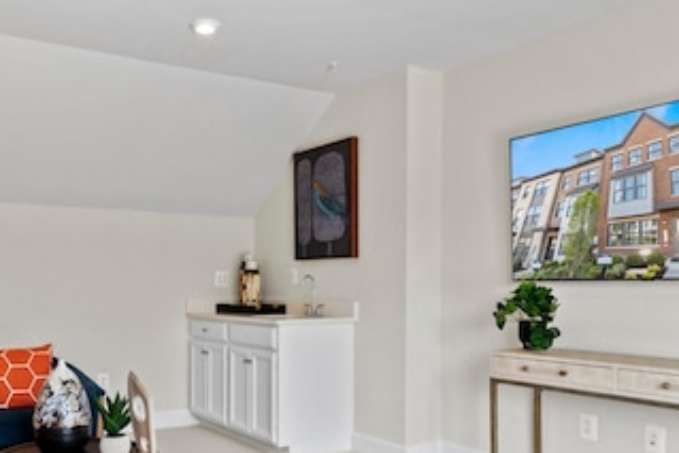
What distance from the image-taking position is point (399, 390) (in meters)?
4.20

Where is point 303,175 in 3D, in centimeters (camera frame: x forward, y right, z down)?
(505, -27, -34)

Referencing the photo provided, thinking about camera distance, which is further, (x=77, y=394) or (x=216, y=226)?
(x=216, y=226)

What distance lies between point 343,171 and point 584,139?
59.3 inches

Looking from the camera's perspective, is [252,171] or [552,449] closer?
[552,449]

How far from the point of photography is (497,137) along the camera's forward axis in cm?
413

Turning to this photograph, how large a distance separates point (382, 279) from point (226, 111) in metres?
1.45

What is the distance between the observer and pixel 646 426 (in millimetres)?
3387

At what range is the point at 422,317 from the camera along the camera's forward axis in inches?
167

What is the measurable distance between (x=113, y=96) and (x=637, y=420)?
3.17m

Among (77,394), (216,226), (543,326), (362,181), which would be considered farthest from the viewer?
(216,226)

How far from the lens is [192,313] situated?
205 inches

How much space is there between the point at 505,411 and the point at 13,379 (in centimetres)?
265

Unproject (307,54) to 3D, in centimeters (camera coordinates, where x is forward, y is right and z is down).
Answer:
(398, -19, -91)

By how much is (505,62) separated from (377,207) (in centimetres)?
103

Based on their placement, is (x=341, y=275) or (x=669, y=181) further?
(x=341, y=275)

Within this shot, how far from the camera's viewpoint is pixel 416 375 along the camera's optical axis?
165 inches

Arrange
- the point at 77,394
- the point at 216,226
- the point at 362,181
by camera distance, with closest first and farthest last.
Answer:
the point at 77,394 → the point at 362,181 → the point at 216,226

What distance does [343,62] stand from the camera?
417 centimetres

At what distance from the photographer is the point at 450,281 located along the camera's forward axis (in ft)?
14.1

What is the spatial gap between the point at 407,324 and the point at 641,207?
1344mm

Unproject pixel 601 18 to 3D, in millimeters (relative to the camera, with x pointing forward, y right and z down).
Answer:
(3707, 1173, -940)

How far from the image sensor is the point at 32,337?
4497mm
